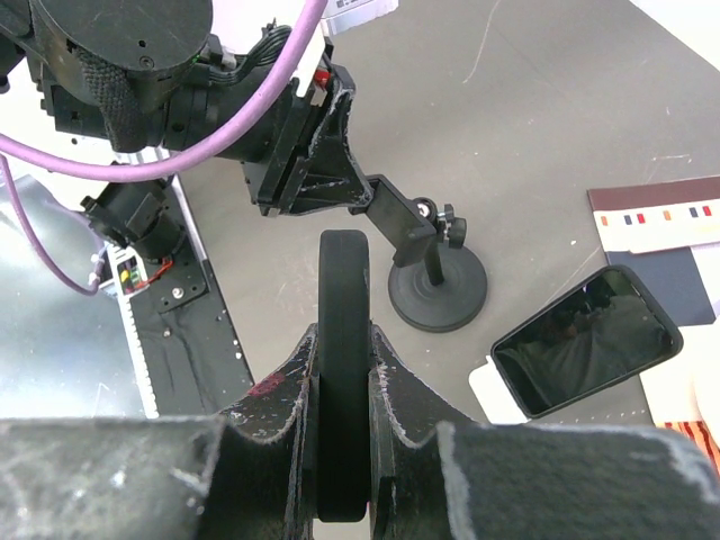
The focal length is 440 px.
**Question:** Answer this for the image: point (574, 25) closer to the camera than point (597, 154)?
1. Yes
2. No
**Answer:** 2

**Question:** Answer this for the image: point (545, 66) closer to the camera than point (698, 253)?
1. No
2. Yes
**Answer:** 1

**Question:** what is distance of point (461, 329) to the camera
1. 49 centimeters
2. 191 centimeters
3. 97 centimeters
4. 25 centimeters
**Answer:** 1

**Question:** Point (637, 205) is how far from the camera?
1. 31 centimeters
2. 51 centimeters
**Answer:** 2

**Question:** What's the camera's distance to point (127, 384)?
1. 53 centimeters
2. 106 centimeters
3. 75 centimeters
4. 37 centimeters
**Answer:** 1

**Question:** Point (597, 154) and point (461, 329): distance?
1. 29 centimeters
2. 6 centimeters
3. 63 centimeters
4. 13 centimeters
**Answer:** 1

